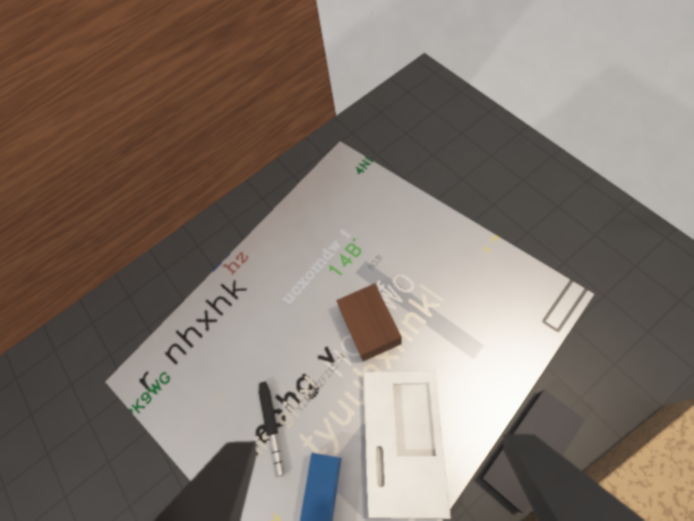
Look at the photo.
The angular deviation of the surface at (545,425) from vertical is 90°.
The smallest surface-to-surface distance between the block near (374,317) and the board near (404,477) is 0.01m.
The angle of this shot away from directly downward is 25°.
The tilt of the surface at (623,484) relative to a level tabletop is 0°.
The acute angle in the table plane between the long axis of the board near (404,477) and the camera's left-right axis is 89°.
